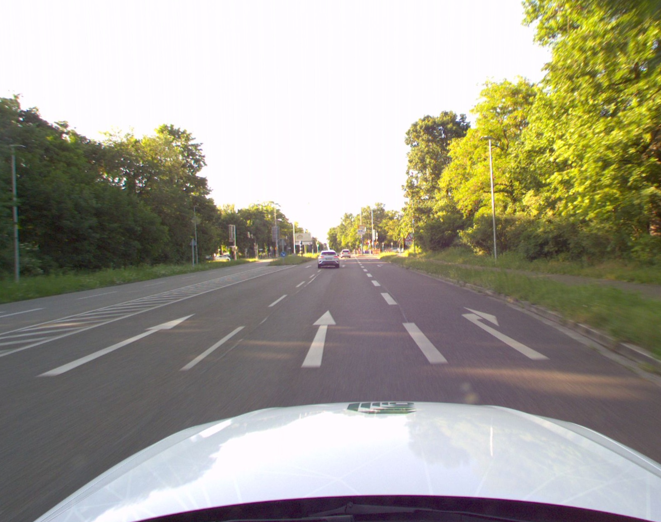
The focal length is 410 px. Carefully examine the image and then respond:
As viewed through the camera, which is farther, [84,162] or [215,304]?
[84,162]

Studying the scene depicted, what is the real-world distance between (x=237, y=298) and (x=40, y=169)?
30.7m

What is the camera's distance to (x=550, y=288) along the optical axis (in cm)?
961

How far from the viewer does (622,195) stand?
1364cm

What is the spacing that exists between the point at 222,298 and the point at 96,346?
727 centimetres

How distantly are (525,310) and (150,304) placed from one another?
36.0 ft

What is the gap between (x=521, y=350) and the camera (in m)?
5.83

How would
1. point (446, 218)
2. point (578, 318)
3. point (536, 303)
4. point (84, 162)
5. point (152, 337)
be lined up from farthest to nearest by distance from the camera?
point (446, 218), point (84, 162), point (536, 303), point (152, 337), point (578, 318)

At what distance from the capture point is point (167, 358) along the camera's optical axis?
6346 millimetres

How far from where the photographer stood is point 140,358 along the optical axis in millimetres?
6363

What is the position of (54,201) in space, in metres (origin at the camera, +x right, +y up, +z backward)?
(-19.91, 4.34, -32.30)

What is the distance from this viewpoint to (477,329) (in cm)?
739

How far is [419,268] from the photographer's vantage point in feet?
91.7

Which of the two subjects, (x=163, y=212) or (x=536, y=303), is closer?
(x=536, y=303)

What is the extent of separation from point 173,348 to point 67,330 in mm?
3590

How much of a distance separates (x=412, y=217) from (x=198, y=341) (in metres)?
54.1

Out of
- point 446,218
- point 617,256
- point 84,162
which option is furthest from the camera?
point 446,218

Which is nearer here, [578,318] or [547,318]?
[578,318]

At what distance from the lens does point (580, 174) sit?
1364cm

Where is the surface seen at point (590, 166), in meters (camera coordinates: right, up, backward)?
(9.30, 3.32, -13.45)

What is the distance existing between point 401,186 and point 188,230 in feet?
98.9

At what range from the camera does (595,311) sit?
6664 millimetres

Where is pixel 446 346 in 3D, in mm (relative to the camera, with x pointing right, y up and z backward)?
(1852, -1316, -6288)
